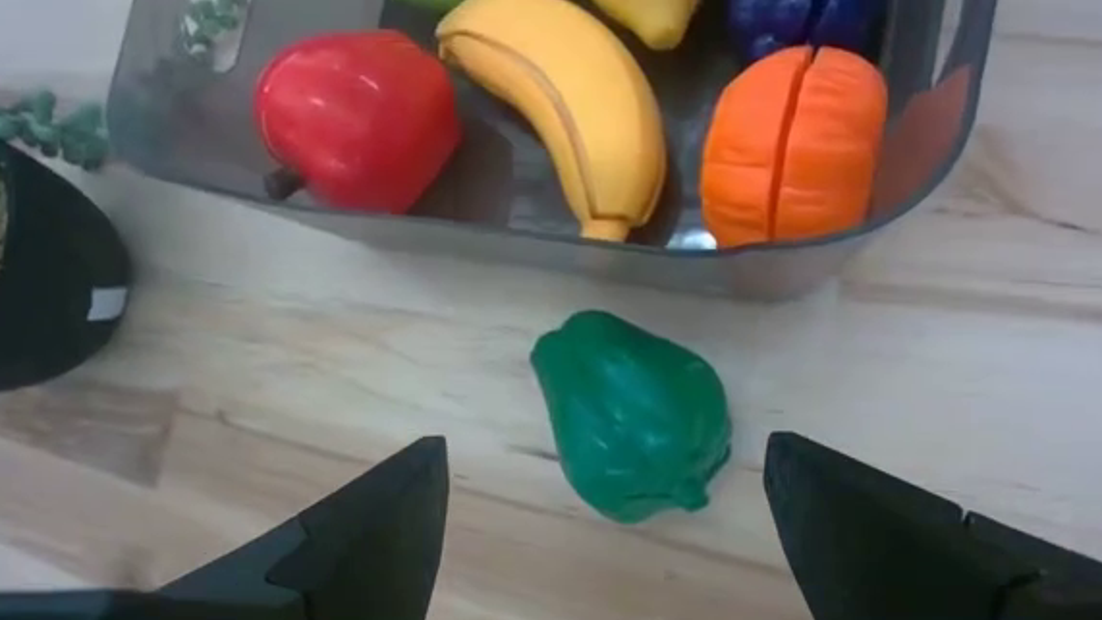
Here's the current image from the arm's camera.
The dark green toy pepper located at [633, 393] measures 4.2 cm across.
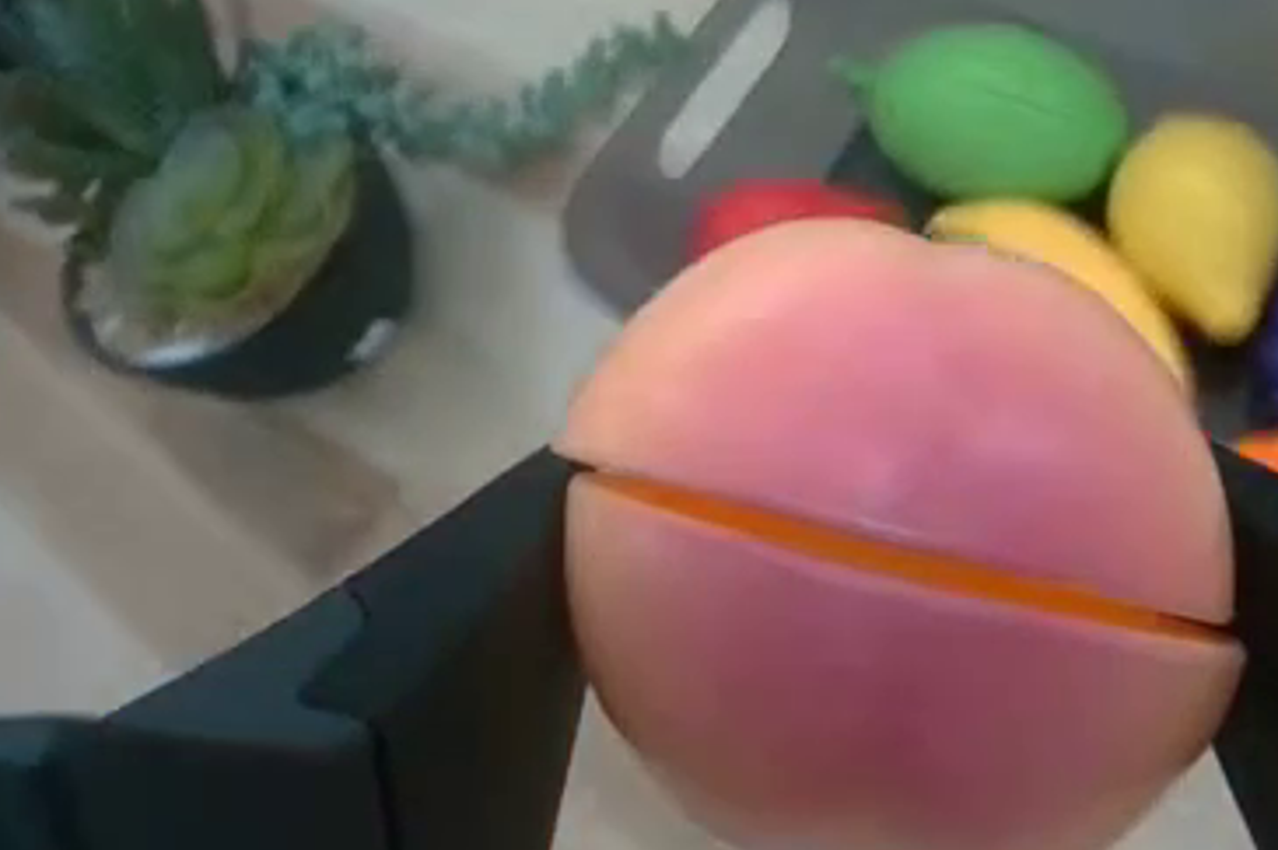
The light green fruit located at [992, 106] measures 4.4 cm across.
